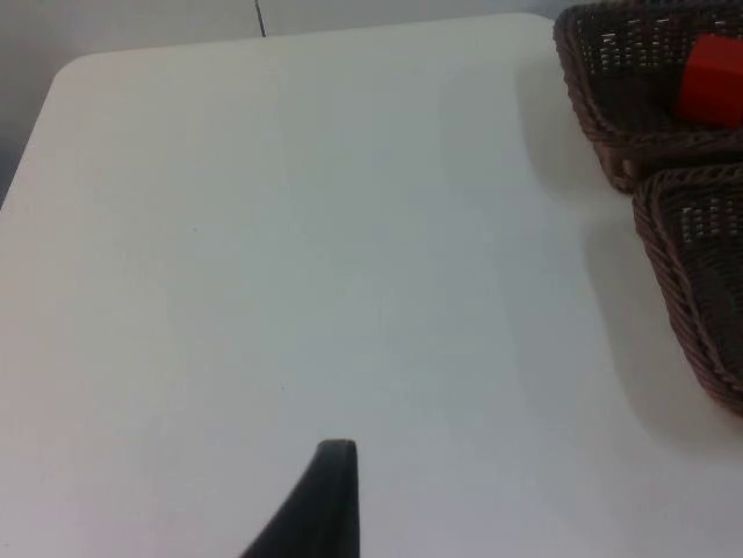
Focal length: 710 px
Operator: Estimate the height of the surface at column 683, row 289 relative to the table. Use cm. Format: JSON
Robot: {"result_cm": 6.3}
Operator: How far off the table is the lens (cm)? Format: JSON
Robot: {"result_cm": 39.3}
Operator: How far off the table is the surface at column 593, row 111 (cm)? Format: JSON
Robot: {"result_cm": 7.4}
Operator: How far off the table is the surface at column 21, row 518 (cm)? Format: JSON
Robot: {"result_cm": 0.0}
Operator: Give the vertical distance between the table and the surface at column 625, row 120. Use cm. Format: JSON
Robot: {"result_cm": 1.8}
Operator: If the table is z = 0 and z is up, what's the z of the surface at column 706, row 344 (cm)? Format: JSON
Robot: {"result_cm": 6.3}
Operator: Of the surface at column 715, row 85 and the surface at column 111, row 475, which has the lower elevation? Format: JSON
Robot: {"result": "surface at column 111, row 475"}
